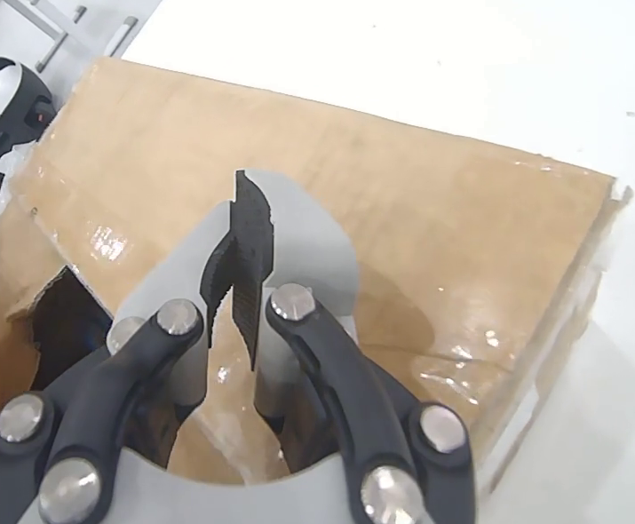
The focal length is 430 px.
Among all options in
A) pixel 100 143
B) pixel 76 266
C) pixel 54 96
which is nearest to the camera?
pixel 76 266

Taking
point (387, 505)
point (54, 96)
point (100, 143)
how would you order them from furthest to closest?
point (54, 96) > point (100, 143) > point (387, 505)

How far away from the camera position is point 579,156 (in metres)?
0.27

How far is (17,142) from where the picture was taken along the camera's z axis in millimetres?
1759

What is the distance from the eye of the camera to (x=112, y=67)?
0.24 m

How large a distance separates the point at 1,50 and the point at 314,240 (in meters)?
3.77

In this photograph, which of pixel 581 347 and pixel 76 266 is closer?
pixel 76 266

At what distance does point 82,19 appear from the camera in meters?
2.14

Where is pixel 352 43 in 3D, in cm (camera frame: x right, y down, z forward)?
(3.1, -19.9, 37.8)

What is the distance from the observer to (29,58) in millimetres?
2302

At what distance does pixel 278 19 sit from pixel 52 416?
47.0cm

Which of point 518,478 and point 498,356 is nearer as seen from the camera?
point 498,356

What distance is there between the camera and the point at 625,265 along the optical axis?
249 mm

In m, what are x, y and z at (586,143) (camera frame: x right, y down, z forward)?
(0.161, -0.071, 0.272)

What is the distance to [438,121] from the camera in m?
0.32

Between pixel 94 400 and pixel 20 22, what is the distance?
12.394 feet

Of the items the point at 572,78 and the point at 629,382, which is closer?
the point at 629,382

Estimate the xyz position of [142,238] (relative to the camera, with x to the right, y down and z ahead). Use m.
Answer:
(-0.079, -0.010, 0.180)

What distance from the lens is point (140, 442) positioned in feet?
0.24

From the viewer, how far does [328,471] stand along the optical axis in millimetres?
67

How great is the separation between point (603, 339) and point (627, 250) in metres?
0.05

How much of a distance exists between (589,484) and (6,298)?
322mm

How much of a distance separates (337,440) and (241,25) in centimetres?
50.5
